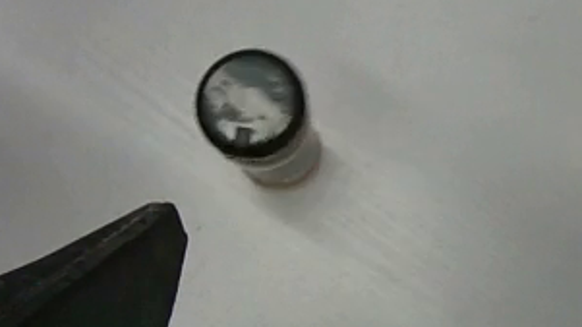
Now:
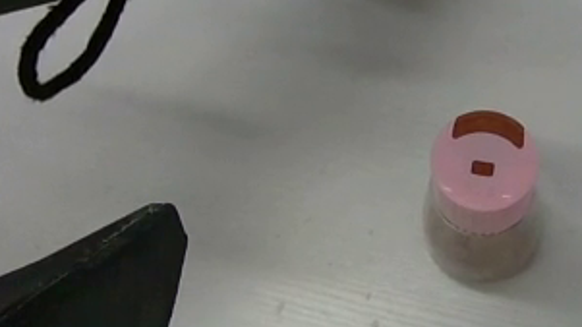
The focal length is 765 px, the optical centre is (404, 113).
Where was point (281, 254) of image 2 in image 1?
out of view
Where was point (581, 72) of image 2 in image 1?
out of view
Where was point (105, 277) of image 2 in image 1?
on the gripper
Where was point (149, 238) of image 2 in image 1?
on the gripper
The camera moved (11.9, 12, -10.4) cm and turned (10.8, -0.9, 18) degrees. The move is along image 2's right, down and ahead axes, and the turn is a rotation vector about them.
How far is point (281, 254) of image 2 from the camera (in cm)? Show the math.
Match in image 1: out of view, so can't triangulate
Depth by eye: about 42.1 cm
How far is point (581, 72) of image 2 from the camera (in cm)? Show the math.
Match in image 1: out of view, so can't triangulate
Depth by eye: about 45.5 cm
